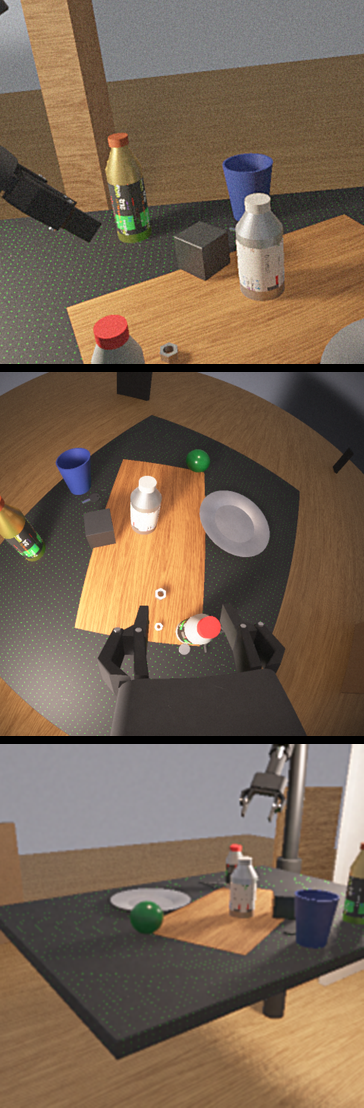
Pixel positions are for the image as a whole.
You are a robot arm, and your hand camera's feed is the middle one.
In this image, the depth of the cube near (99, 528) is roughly 34.4 cm.
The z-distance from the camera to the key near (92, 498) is 42.7 cm.
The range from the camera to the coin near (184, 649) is 33.8 cm.
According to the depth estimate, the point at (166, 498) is 47.4 cm from the camera.
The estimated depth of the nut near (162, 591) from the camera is 36.8 cm.
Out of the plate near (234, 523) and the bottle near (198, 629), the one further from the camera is the plate.
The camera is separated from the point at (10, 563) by 32.0 cm.
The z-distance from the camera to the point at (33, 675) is 24.7 cm.
